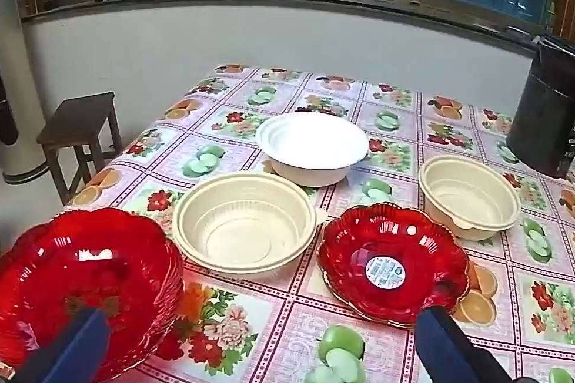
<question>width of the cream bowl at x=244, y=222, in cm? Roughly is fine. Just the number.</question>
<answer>15</answer>
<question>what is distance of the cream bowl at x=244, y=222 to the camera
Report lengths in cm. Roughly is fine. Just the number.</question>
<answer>42</answer>
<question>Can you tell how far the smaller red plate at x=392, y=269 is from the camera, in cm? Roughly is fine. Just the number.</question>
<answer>36</answer>
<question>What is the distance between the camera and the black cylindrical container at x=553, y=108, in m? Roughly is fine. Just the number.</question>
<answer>0.45</answer>
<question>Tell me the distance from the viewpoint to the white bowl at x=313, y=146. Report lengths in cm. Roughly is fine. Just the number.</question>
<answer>50</answer>
